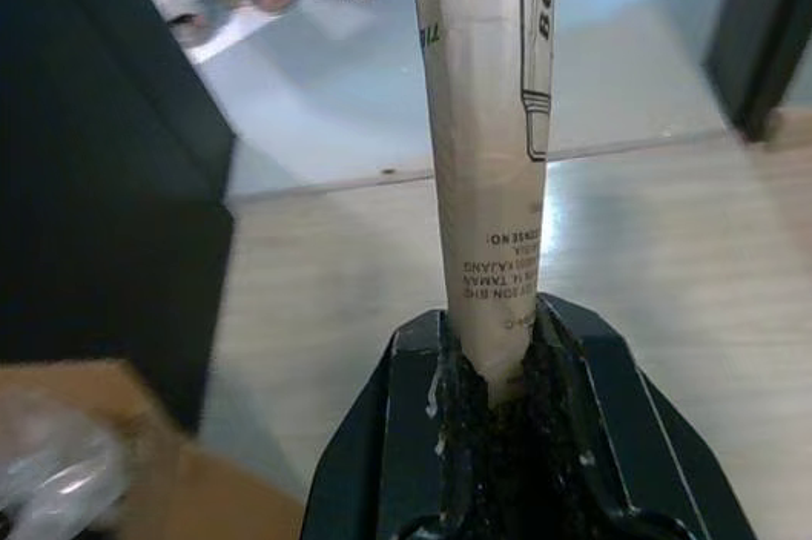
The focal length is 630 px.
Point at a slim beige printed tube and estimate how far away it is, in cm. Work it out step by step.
Position in the image: (487, 123)
Endpoints: (433, 147), (546, 150)
Size in pixels = sqrt((546 - 433)^2 + (150 - 147)^2) = 113 px
Real size ≈ 1.4 cm
Depth = focal length * real size / size in pixels = 630 * 1.4 / 113 = 7.8 cm
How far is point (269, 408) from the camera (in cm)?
82.1
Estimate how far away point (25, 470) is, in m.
0.348
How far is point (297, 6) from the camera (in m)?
1.201
